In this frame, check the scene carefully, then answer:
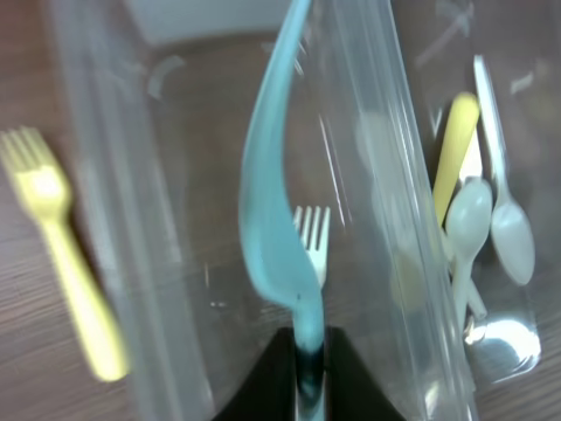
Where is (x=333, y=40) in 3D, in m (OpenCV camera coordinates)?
(0.038, -0.121, 0.268)

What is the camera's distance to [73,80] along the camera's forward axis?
25.3 centimetres

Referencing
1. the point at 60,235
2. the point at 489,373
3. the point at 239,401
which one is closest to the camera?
the point at 239,401

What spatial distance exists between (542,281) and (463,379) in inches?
3.95

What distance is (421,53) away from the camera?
0.275m

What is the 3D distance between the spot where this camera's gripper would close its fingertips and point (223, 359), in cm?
17.8

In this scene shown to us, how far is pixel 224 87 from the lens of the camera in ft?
0.857

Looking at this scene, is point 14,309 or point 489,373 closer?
point 14,309

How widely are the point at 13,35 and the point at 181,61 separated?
10.1 cm

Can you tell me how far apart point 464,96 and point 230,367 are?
0.846 ft

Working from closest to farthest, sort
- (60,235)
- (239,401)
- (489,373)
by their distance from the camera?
1. (239,401)
2. (60,235)
3. (489,373)

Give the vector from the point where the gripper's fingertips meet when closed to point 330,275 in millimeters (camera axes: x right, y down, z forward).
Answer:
(27, 11, 166)

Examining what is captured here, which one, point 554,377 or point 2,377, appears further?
point 554,377

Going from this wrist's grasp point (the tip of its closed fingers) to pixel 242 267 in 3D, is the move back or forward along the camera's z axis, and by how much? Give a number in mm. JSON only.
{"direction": "forward", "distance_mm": 162}

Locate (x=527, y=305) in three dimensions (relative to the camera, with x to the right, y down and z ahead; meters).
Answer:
(0.190, 0.073, 0.274)

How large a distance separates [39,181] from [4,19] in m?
0.105

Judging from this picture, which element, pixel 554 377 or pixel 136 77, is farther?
pixel 554 377

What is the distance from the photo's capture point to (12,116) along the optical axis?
0.249 meters

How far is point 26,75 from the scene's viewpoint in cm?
25.0

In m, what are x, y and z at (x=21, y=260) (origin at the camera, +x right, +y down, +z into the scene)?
(-0.158, 0.031, 0.246)

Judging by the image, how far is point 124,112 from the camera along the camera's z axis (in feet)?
0.836

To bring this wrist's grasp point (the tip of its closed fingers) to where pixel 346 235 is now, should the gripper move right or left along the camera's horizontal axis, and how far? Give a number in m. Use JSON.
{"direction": "right", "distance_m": 0.039}

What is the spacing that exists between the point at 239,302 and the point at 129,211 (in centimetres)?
9.3

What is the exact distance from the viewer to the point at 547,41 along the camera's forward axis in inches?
11.32

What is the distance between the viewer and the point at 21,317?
0.802 ft

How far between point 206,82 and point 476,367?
280 mm

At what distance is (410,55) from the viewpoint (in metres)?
0.275
